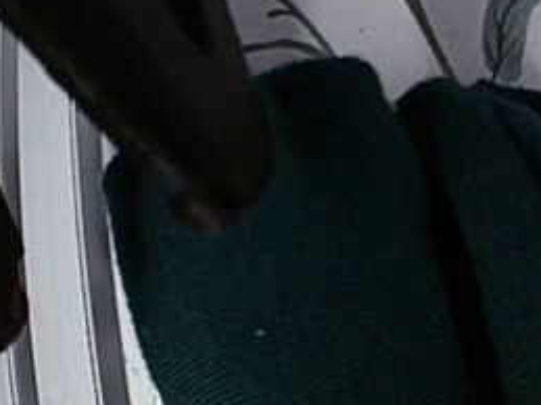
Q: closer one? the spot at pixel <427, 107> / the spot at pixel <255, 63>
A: The spot at pixel <427, 107>.
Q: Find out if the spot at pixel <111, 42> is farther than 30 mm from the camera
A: Yes.
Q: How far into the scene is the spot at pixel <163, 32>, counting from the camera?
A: About 63 mm.
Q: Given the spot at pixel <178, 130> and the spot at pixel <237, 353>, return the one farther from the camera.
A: The spot at pixel <237, 353>.
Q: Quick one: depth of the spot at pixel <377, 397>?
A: About 81 mm.
